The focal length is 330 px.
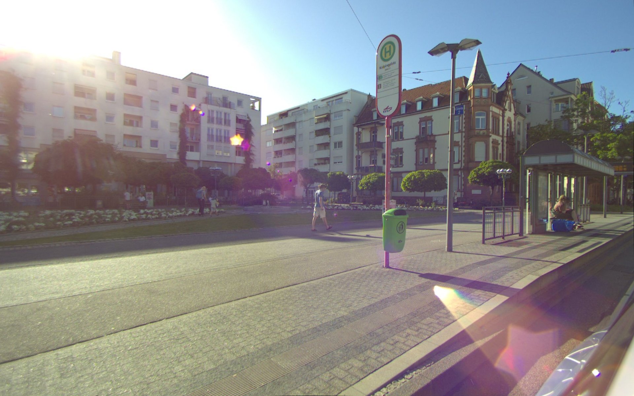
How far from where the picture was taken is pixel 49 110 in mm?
40588

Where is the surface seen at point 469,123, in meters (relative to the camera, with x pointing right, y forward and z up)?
(20.74, 43.49, 9.07)

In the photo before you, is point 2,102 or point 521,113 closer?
point 2,102

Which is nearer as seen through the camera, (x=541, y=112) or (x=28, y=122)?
(x=28, y=122)

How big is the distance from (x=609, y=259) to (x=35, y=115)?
52.8m

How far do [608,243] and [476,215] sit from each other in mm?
14931

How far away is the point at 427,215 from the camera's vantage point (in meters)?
21.5

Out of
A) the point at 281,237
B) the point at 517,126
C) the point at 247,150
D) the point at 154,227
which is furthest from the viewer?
the point at 247,150

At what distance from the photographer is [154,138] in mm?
48521

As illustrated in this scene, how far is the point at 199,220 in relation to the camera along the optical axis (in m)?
15.6

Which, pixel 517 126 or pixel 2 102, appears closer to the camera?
pixel 2 102

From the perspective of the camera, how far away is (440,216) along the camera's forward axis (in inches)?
850

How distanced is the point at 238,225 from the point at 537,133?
4766 centimetres

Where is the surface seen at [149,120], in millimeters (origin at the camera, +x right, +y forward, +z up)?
(-23968, 48078, 10462)

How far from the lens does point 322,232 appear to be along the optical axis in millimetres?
12722

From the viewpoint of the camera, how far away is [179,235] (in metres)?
10.8

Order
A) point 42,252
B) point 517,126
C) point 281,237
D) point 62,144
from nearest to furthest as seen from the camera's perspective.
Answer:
point 42,252 < point 281,237 < point 62,144 < point 517,126

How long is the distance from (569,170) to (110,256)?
16.9 meters

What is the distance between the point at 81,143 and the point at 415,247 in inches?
1028

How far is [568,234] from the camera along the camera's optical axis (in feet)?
32.8

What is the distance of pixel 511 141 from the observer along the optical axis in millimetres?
47275

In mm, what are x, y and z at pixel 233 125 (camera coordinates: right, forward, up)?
(-13561, 56018, 11325)

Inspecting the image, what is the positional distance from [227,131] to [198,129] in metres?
4.70
